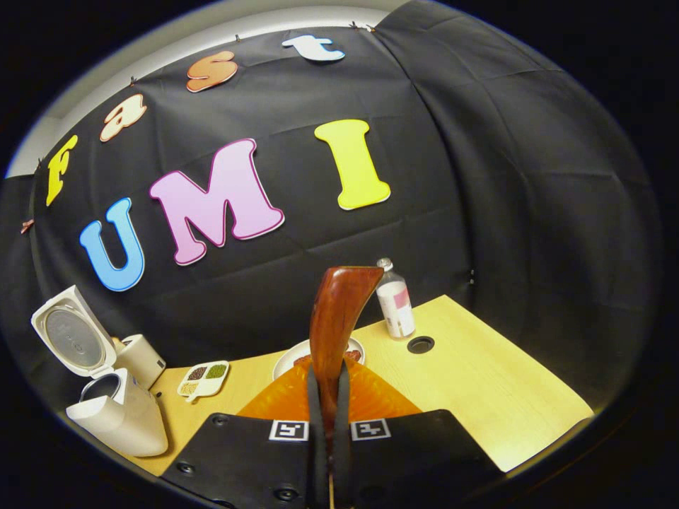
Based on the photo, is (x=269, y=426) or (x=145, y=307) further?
(x=145, y=307)

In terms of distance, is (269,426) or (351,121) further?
(351,121)

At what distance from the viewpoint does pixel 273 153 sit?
0.548 meters

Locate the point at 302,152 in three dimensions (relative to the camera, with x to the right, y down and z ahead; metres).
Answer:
(-0.098, -0.320, 0.563)

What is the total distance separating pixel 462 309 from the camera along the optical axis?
440mm

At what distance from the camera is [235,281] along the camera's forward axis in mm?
591

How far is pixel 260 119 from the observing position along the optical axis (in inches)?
20.52

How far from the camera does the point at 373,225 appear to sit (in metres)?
0.634

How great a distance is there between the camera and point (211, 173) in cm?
52.3

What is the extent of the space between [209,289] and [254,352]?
0.897 feet

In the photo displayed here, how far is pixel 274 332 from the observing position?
0.636 m

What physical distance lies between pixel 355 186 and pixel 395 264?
0.281m

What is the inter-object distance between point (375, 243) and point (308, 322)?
329mm

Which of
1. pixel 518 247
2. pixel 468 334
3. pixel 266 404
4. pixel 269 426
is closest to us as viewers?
pixel 269 426

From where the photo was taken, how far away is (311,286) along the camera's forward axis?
0.632 metres

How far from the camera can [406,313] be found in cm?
40.9

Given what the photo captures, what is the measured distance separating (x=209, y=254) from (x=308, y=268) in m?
0.288

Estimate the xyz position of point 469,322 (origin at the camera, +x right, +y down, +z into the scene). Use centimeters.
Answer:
(26.9, 15.5, 38.9)

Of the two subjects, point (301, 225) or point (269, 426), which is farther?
point (301, 225)

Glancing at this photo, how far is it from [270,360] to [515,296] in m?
0.768

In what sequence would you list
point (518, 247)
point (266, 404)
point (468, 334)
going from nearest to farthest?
1. point (266, 404)
2. point (468, 334)
3. point (518, 247)

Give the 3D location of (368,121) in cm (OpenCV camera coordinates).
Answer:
(9.6, -45.8, 57.9)

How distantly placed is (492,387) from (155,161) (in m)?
1.001
